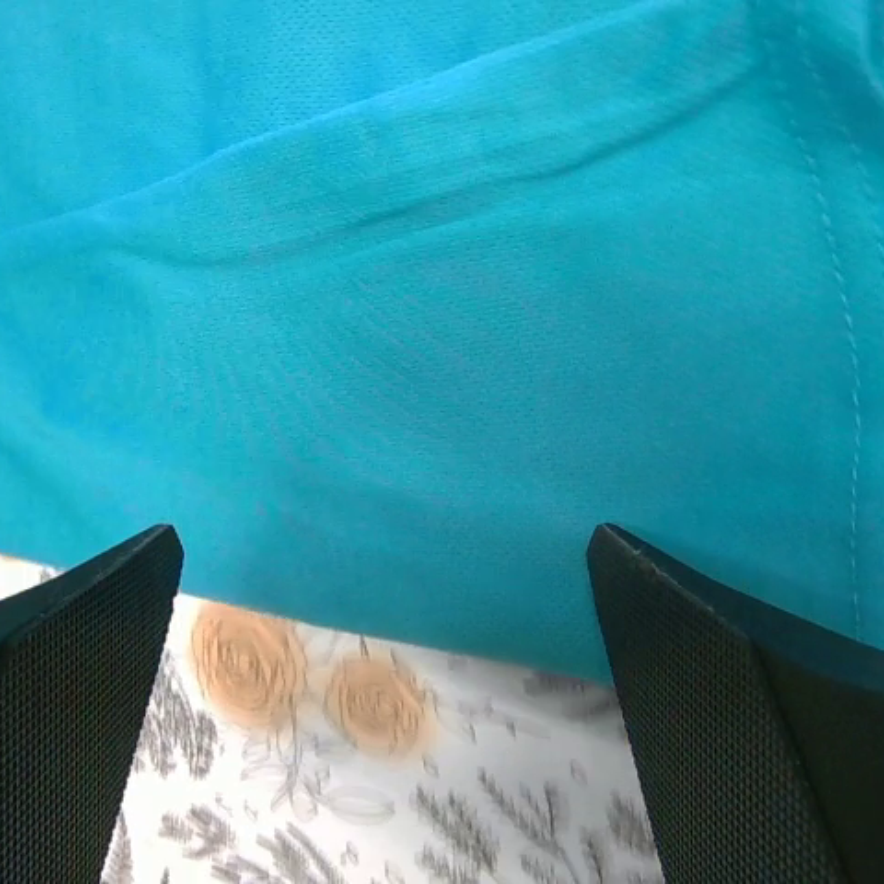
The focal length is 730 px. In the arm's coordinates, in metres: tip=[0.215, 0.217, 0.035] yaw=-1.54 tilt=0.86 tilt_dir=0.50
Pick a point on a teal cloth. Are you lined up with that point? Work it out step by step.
Teal cloth: pixel (382, 295)
Spot straight below the gripper: (429, 520)
Error right in the image ≈ -0.011 m
Error up in the image ≈ 0.052 m
Image right, in the arm's axes = (cos(yaw), sin(yaw)) = (cos(-1.54), sin(-1.54)) = (0.031, -1.000)
Image up, in the arm's axes = (-sin(yaw), cos(yaw)) = (1.000, 0.031)
Move = error right × image right + error up × image up = -0.011 × (0.031, -1.000) + 0.052 × (1.000, 0.031) = (0.052, 0.013) m
Target = tip + move = (0.215, 0.217) + (0.052, 0.013) = (0.267, 0.230) m
Distance to move = √(0.052² + 0.013²) = 0.054 m
Lined up (within 0.02 m)? 0.054 ≥ 0.02, so no
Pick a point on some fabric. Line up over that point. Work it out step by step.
Fabric: pixel (485, 772)
Spot straight below the gripper: (429, 520)
Error right in the image ≈ 0.014 m
Error up in the image ≈ -0.061 m
Image right, in the arm's axes = (cos(yaw), sin(yaw)) = (cos(-1.54), sin(-1.54)) = (0.031, -1.000)
Image up, in the arm's axes = (-sin(yaw), cos(yaw)) = (1.000, 0.031)
Move = error right × image right + error up × image up = 0.014 × (0.031, -1.000) + (-0.061) × (1.000, 0.031) = (-0.061, -0.016) m
Target = tip + move = (0.215, 0.217) + (-0.061, -0.016) = (0.154, 0.201) m
Distance to move = √((-0.061)² + (-0.016)²) = 0.063 m
Lined up before moving (within 0.02 m)? 0.063 ≥ 0.02, so no
